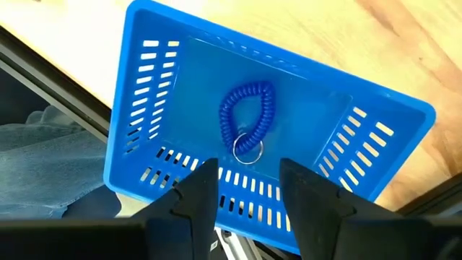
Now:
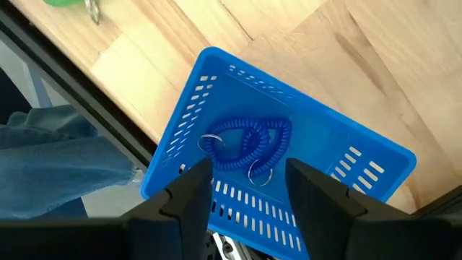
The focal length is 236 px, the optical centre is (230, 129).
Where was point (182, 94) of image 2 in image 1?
[120, 65]
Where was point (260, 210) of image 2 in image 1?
[253, 191]
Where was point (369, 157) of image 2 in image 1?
[375, 117]
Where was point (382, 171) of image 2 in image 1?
[392, 133]
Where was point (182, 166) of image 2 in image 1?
[162, 149]
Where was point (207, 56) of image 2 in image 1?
[137, 11]
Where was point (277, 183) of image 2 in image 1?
[270, 159]
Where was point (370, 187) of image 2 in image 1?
[377, 155]
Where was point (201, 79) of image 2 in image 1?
[145, 44]
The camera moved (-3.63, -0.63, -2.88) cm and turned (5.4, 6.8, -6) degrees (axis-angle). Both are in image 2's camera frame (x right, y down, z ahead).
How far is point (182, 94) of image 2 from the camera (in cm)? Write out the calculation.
Match in image 1: (120, 65)
Lens distortion: small
Corrected for the turn = (120, 65) rotated by (-5.4, -6.8, 6) degrees = (94, 72)
Shift in x = 94 - 182 = -88 px
Pixels from centre = 94 - 230 = -136 px
Depth = (focal length * move right - pixels from centre * move ahead) / shift = (236 * (-3.63) - (-136) * (-2.88)) / (-88) = (-856.68 - 391.68) / (-88) = -1248.36 / (-88) = 14.2 cm
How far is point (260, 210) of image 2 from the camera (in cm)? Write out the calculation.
Match in image 1: (253, 191)
Lens distortion: small
Corrected for the turn = (253, 191) rotated by (-5.4, -6.8, 6) degrees = (217, 216)
Shift in x = 217 - 260 = -43 px
Pixels from centre = 217 - 230 = -13 px
Depth = (focal length * move right - pixels from centre * move ahead) / shift = (236 * (-3.63) - (-13) * (-2.88)) / (-43) = (-856.68 - 37.44) / (-43) = -894.12 / (-43) = 20.8 cm
